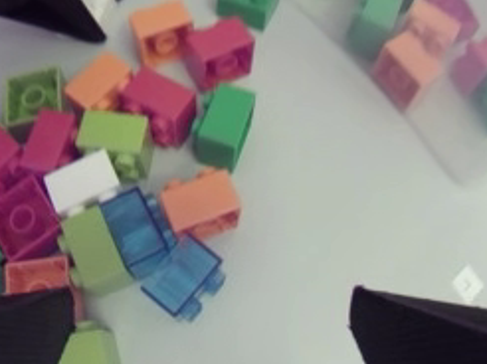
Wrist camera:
The real-world width of the translucent blue brick at (189, 275) is close to 30 mm.
The range from the camera to the green brick at (220, 129) is 206 mm.
The translucent blue brick at (189, 275) lies at roughly 184 mm from the camera.
